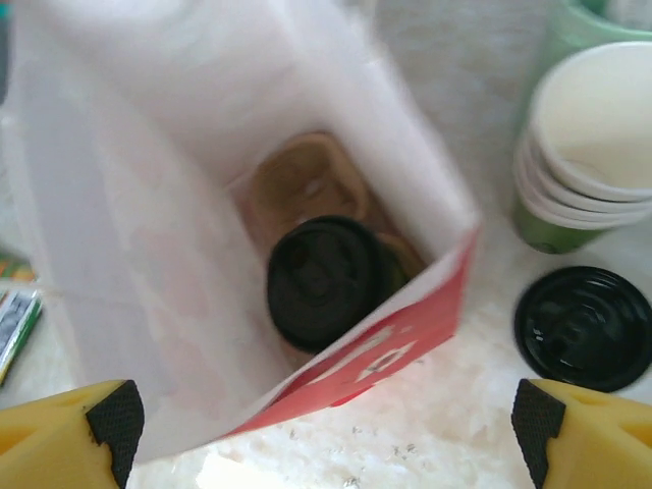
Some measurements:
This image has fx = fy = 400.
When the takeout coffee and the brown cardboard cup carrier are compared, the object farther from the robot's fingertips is the brown cardboard cup carrier.
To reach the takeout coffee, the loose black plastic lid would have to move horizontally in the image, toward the left.
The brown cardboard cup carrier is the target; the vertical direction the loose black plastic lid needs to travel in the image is up.
